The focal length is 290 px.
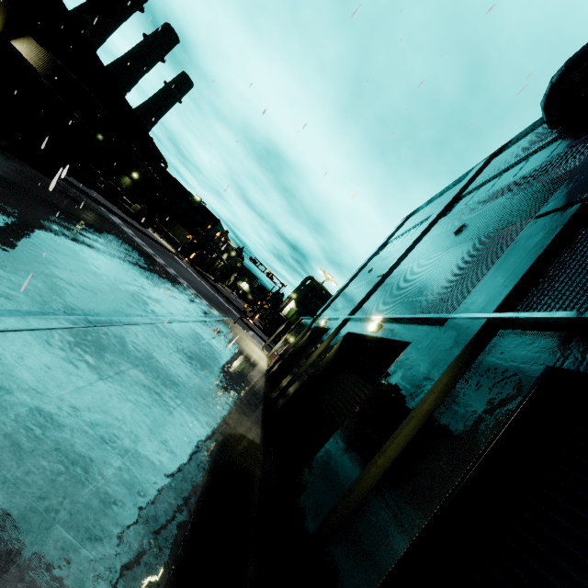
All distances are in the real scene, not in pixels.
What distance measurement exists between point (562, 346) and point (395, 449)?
230cm

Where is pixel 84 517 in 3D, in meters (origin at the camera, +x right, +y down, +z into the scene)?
(-2.12, 2.27, 2.98)

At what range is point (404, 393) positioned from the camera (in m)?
4.53

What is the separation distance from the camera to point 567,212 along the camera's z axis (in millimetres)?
4684

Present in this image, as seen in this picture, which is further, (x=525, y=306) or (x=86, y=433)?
(x=525, y=306)

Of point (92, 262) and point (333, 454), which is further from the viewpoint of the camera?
point (92, 262)

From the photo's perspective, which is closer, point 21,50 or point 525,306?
point 525,306

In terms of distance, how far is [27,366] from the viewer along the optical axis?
4.04 metres

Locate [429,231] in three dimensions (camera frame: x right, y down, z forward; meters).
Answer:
(5.84, -2.67, 12.67)

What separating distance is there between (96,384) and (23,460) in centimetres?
197

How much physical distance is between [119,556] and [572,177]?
28.6 feet

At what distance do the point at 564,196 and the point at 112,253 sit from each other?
56.1ft

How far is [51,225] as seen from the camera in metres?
11.0

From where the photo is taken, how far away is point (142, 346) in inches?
298

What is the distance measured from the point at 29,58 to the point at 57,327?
34279 millimetres

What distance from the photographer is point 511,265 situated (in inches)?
191

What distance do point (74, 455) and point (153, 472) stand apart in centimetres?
115

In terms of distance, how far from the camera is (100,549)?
2.85 meters

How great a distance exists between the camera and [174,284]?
22.2 meters

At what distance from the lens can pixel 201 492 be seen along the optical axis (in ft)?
15.3

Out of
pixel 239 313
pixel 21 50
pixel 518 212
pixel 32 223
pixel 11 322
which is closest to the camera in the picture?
pixel 11 322

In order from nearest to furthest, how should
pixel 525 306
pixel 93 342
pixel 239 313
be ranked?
pixel 525 306 → pixel 93 342 → pixel 239 313

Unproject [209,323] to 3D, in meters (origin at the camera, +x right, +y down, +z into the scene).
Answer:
(-5.21, 1.85, 18.23)
